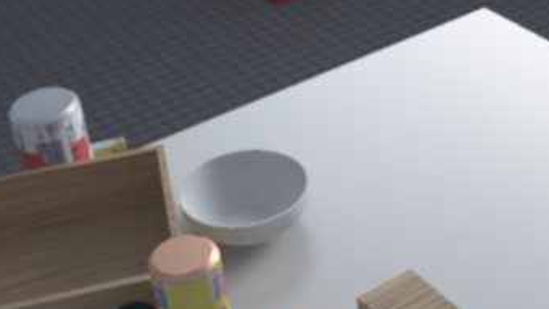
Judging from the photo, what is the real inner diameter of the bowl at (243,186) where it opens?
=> roughly 11.9 centimetres
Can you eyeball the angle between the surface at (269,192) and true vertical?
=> roughly 56°
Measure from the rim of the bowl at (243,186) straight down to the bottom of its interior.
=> roughly 4.4 centimetres
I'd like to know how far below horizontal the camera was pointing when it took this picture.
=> roughly 34°
